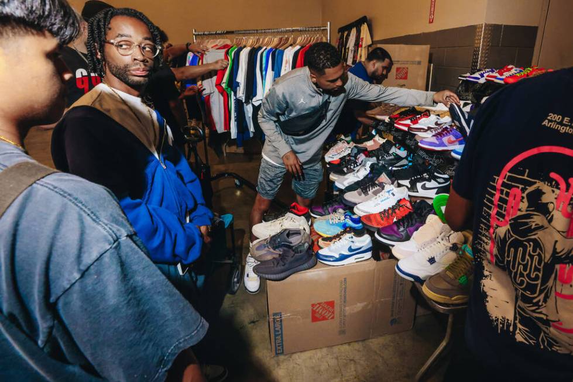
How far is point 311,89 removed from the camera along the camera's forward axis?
2553 millimetres

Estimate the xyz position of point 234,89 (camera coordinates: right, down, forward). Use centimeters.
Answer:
(-81, -161, 459)

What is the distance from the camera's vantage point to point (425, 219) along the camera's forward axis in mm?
1931

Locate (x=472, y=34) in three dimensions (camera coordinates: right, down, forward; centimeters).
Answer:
(184, -155, 288)

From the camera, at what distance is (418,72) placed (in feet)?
10.5

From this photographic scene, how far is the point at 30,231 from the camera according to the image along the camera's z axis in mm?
437

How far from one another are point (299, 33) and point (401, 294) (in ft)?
25.6

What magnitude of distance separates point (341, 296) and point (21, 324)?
1774 mm

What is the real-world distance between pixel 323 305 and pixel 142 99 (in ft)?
5.93

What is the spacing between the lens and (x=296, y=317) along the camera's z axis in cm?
196

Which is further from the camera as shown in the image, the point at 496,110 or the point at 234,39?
the point at 234,39

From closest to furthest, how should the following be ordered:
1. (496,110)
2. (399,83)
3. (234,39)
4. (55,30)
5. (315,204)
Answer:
(55,30), (496,110), (399,83), (315,204), (234,39)

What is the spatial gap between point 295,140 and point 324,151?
2.88 meters

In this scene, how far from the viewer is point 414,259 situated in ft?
5.38

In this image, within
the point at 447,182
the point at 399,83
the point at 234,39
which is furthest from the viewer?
the point at 234,39

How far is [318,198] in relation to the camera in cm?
446

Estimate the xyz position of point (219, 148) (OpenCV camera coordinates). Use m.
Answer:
(-1.37, -0.87, 5.93)

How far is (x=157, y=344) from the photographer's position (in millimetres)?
598

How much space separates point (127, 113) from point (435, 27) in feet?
11.7

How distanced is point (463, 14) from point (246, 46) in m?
3.14

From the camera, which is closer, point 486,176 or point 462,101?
point 486,176

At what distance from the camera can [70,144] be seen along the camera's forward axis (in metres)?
1.16
